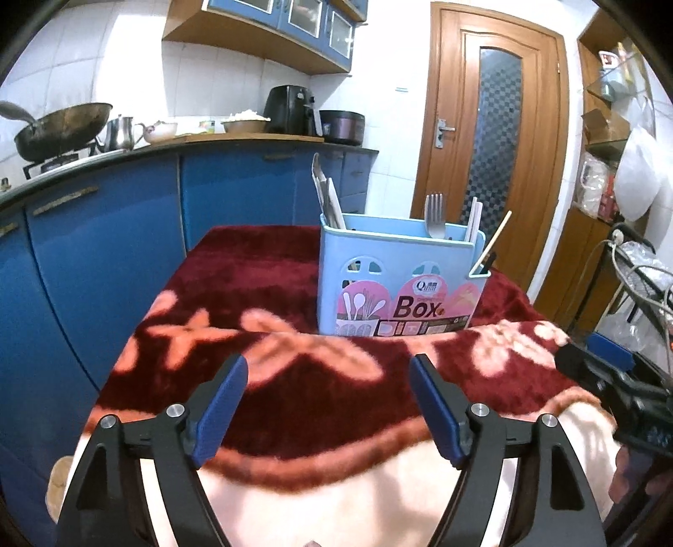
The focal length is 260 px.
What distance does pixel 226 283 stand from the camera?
0.318 m

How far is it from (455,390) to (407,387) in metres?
0.126

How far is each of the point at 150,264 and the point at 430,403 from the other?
61.8 centimetres

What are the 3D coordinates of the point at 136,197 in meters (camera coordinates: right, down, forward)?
(-0.407, -0.189, 0.409)

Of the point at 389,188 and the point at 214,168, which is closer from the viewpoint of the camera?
the point at 214,168

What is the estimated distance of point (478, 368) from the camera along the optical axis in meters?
0.220

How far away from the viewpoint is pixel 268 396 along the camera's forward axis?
18.3 centimetres

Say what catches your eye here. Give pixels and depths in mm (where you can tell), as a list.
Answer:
- wooden stick (494,240)
- wok (63,126)
- air fryer (290,110): 954 mm
- wooden door (492,139): 1052 mm
- red flowered blanket (274,295): 312 mm
- fork (434,215): 263 mm

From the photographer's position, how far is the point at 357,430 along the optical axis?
0.165 meters

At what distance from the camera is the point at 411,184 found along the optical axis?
1.403 meters

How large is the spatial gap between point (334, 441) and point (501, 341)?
0.228 m

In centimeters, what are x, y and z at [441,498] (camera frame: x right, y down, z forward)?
(7.2, 13.6, 11.6)

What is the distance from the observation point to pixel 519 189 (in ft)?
3.557

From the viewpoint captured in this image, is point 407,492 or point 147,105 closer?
point 407,492

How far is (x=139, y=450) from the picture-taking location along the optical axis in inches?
2.09

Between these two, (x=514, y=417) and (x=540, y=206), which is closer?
(x=514, y=417)

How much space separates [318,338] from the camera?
0.249 meters
